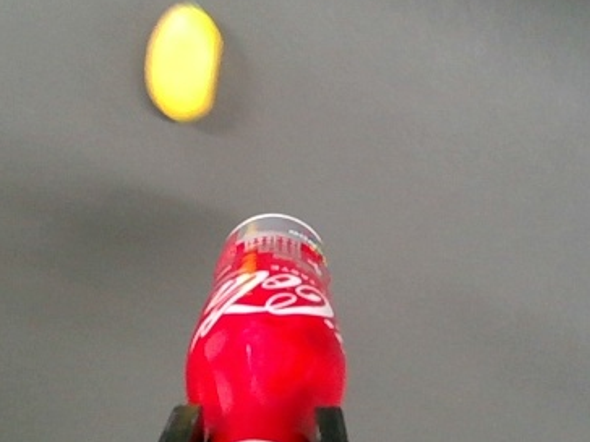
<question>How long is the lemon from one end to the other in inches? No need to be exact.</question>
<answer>4</answer>
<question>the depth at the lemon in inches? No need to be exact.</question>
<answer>18</answer>
